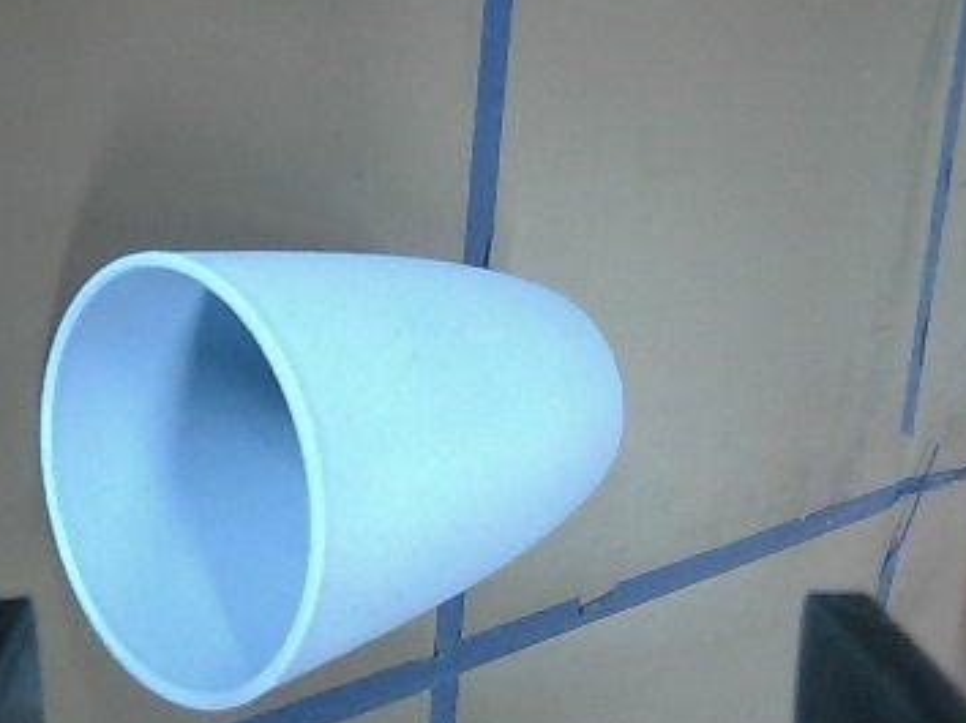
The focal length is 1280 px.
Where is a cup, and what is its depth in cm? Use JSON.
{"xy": [416, 446], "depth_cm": 20.8}
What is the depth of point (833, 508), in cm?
45.7
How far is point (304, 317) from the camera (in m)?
0.201
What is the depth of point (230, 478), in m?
0.265
